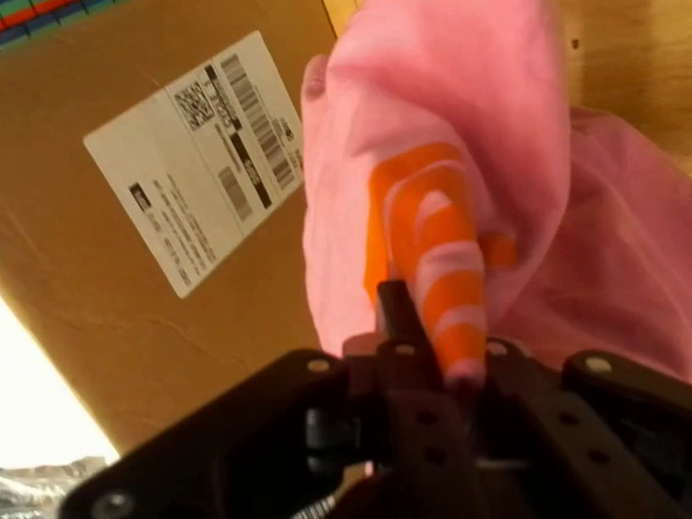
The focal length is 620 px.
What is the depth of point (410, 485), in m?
0.081
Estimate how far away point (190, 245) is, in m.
0.355
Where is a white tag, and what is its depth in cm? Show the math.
Pixel: (199, 152)
Edges: (169, 85), (257, 225)
Apparent span = √((257 − 169)² + (225 − 85)²) = 165 px
Real span ≈ 10.0 cm
Depth = focal length × real span ÷ apparent span = 620 × 10.0 ÷ 165 = 37.6 cm
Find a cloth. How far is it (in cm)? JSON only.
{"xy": [492, 195], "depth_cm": 17.4}
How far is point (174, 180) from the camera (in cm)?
34.8
